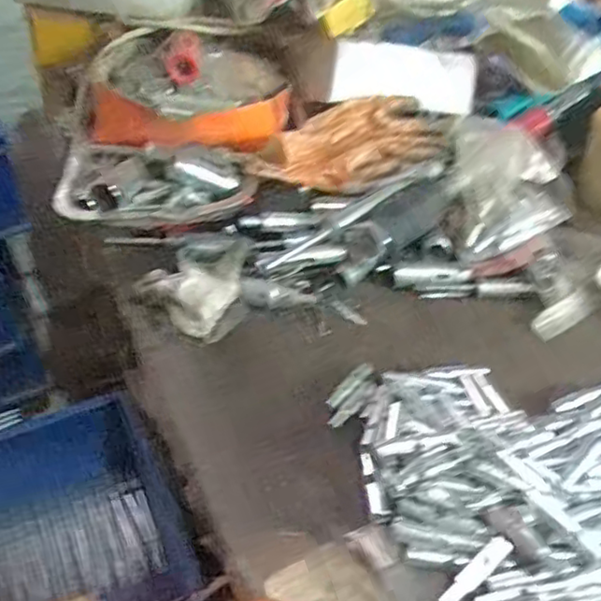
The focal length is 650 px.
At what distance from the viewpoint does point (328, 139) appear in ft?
2.048

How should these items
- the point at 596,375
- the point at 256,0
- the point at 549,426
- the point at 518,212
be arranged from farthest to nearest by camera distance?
the point at 256,0 → the point at 518,212 → the point at 596,375 → the point at 549,426

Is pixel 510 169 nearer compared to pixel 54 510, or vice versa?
pixel 510 169

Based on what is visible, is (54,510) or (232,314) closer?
(232,314)

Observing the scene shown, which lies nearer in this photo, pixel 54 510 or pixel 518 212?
pixel 518 212

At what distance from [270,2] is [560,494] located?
516 mm

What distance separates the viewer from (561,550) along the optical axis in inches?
15.03

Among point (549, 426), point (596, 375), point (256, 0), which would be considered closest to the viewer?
point (549, 426)

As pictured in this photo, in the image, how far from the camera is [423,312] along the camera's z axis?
57.6cm

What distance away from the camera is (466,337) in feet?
1.839

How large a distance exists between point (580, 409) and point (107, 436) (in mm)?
486

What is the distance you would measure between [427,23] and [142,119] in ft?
1.006

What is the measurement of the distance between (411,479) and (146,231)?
0.345m

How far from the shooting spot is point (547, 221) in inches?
23.48

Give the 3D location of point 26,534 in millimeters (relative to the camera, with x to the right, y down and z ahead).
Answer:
(-295, 252, 704)

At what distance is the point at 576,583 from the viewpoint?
364mm

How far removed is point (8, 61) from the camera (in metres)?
0.982

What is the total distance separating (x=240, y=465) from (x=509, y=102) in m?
0.504

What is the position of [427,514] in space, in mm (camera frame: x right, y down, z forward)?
(78, 131, 398)

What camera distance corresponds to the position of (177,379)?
1.708 ft

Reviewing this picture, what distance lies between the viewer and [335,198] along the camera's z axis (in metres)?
0.619

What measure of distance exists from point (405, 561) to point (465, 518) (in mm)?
45

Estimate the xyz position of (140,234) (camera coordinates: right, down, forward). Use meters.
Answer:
(-0.151, -0.063, 0.616)
